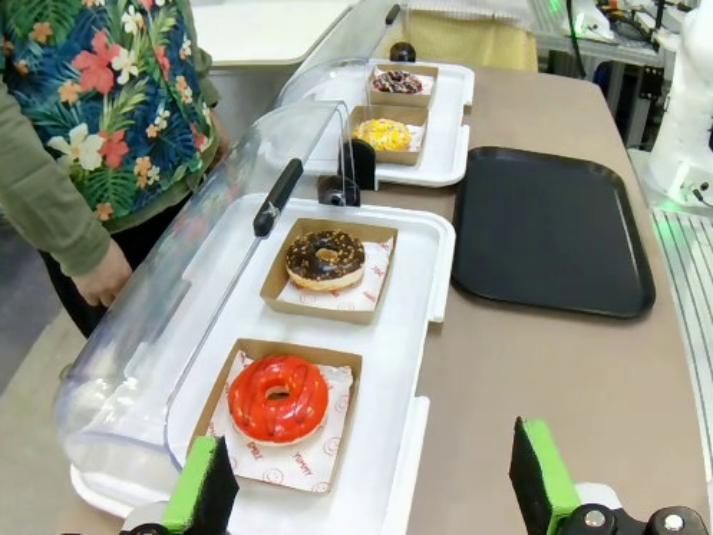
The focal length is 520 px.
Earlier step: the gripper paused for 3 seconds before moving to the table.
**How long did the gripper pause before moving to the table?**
It paused for 3 seconds.

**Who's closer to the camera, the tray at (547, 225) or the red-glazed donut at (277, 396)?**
the red-glazed donut

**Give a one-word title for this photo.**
Donuts

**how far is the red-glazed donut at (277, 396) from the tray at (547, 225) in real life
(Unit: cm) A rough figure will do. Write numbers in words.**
forty-four centimetres

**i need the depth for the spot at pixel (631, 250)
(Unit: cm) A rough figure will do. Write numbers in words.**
sixty-four centimetres

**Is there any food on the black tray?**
No, the black tray is empty.

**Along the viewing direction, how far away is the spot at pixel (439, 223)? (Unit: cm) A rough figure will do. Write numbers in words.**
sixty-five centimetres

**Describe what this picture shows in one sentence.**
Donuts in cardboard boxes sit on white trays with clear covers, next to an empty black tray on a table, while a person in a floral top stands nearby and green-tipped gripper fingers show at the bottom.

